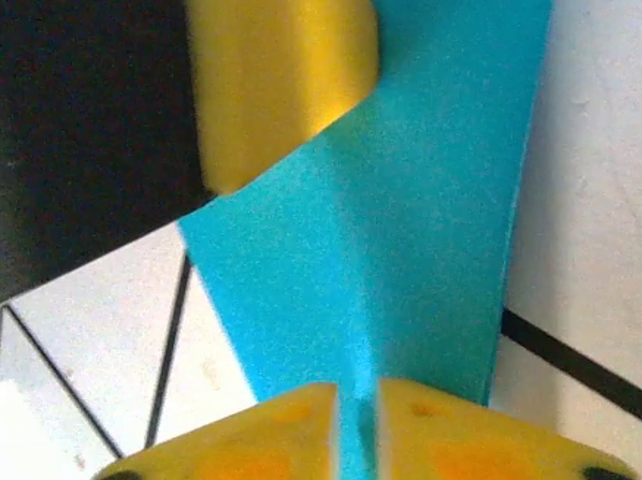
Determine the lateral and vertical displacement of the end effector required to align it with the blue sheet @ 351,267 in the end effector's frame. Tell me briefly.
Shift it 0.1 centimeters to the left and 1.6 centimeters up.
What is the remaining forward travel for the fingers to reach the blue sheet @ 351,267? Tell me briefly.
Still 1.8 centimeters.
